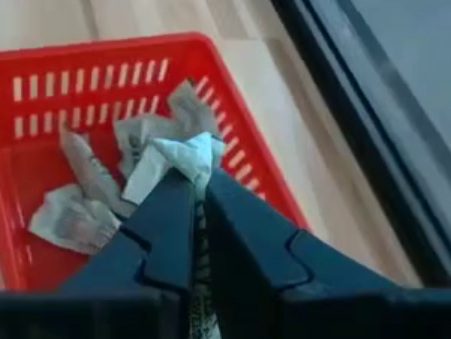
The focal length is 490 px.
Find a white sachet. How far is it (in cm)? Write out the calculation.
Position in the image: (71, 221)
Endpoints: (60, 245), (89, 200)
Size in pixels = √((89 − 60)² + (245 − 200)²) = 54 px
Real size ≈ 2.3 cm
Depth = focal length × real size ÷ size in pixels = 490 × 2.3 ÷ 54 = 20.9 cm
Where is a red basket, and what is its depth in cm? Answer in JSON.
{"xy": [89, 84], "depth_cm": 22.8}
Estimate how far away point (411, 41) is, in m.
1.776
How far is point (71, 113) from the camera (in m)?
0.235
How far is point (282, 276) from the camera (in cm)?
6.2
